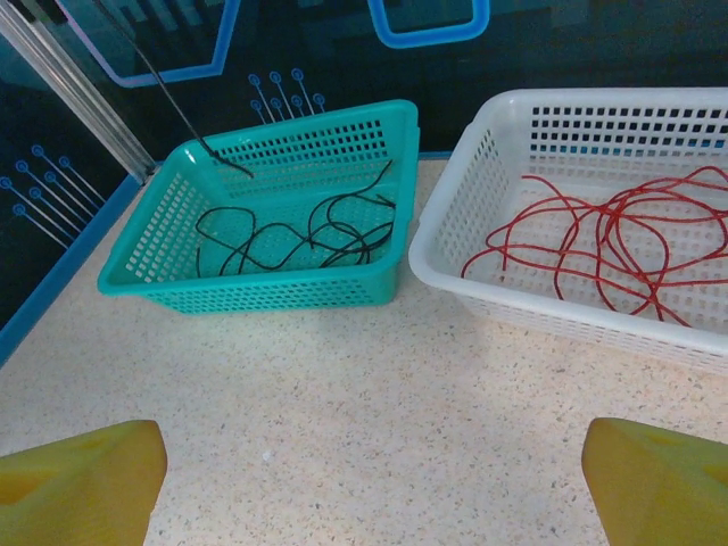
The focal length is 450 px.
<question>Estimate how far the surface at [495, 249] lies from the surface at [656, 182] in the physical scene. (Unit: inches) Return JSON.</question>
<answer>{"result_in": 7.2}</answer>
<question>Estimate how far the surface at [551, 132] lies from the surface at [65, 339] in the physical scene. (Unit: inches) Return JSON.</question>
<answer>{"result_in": 26.6}</answer>
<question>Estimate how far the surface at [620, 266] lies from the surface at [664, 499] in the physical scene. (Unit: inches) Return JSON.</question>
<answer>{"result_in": 16.2}</answer>
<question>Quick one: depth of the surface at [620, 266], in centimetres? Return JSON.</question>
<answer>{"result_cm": 42.7}</answer>
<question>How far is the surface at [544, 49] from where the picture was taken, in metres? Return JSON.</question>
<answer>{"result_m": 0.484}</answer>
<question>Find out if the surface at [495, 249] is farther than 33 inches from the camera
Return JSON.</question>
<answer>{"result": false}</answer>
